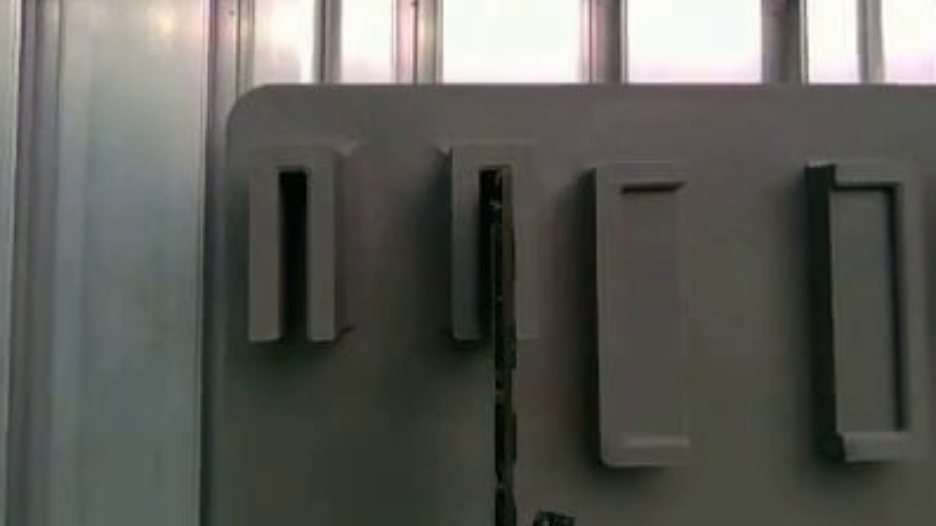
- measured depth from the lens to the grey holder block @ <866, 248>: 7.2 inches
